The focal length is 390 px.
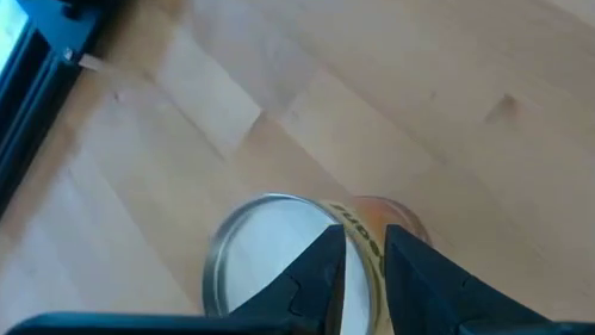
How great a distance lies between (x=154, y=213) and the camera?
0.314m

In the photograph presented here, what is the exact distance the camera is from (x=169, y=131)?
31.4 centimetres

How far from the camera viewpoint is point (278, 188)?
25.6 centimetres

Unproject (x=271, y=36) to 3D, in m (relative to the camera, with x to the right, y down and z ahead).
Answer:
(-0.018, -0.091, 0.270)

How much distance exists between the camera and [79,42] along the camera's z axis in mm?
348

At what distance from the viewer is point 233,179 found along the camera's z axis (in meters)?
0.277

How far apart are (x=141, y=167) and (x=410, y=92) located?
0.227m

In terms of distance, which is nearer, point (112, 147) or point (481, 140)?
point (481, 140)

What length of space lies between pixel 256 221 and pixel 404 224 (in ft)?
0.282

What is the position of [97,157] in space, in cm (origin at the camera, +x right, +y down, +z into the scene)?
(-17.8, -0.8, 35.9)

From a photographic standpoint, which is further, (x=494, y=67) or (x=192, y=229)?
(x=192, y=229)

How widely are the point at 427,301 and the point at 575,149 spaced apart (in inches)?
6.03

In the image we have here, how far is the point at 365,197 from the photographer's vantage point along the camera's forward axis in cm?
22.2

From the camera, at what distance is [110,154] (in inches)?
13.75

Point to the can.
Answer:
(270, 243)

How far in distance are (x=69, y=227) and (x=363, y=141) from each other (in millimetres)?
295

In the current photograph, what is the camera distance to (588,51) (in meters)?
0.172

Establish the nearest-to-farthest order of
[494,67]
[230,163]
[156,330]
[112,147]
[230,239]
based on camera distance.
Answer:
[156,330] < [230,239] < [494,67] < [230,163] < [112,147]
